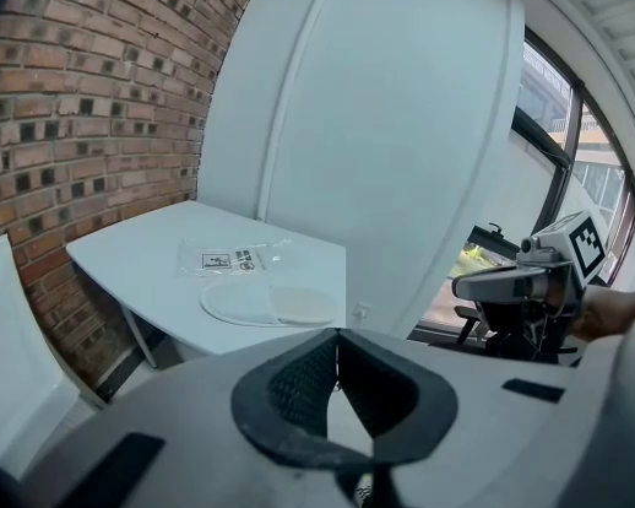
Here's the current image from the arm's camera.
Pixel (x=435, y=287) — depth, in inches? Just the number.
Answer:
33.2
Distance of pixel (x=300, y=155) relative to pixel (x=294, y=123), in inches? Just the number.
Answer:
5.8
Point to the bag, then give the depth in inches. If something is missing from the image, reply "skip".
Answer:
(x=235, y=260), 20.6 inches
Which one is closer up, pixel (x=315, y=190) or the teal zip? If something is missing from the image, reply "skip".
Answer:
skip
